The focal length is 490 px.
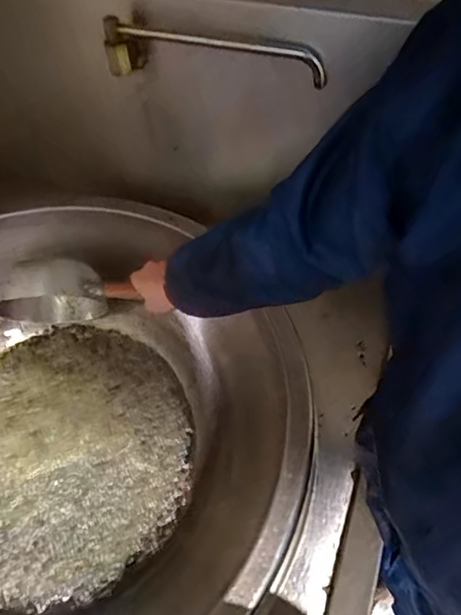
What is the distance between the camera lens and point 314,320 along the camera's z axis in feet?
2.55

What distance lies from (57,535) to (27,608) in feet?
0.31

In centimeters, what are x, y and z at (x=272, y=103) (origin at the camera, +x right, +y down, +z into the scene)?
(6.7, -32.0, 77.3)

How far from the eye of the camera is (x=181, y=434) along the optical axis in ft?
2.68

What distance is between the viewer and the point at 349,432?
67.3 cm

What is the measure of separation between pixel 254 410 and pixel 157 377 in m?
0.24

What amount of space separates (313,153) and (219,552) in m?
0.50

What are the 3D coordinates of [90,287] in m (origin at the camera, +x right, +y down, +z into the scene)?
(-0.225, -0.033, 0.796)

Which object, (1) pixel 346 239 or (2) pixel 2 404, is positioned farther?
(2) pixel 2 404

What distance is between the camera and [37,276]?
789mm

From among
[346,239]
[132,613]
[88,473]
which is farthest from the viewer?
[88,473]

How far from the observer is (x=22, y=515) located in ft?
2.47

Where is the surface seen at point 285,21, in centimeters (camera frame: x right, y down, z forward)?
(8.2, -42.7, 73.4)

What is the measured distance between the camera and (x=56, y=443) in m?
0.83

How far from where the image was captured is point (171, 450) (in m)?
0.80

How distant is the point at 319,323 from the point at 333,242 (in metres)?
0.37

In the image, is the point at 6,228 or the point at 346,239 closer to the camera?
the point at 346,239

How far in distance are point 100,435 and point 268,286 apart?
1.479ft

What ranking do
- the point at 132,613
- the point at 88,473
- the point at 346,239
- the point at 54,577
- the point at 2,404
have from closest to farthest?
1. the point at 346,239
2. the point at 132,613
3. the point at 54,577
4. the point at 88,473
5. the point at 2,404

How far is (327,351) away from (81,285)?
1.327 feet

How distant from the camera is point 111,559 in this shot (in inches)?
27.66

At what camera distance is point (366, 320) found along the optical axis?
76.2 centimetres

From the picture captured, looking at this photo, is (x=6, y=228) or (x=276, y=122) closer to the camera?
(x=276, y=122)
